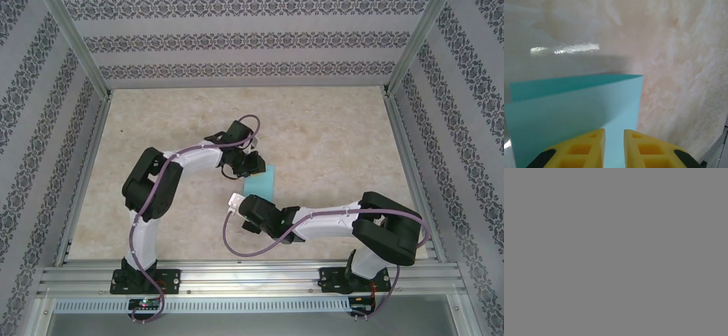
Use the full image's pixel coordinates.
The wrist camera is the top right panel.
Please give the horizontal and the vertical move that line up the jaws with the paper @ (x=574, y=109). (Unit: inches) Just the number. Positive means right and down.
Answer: (-1.0, -0.8)
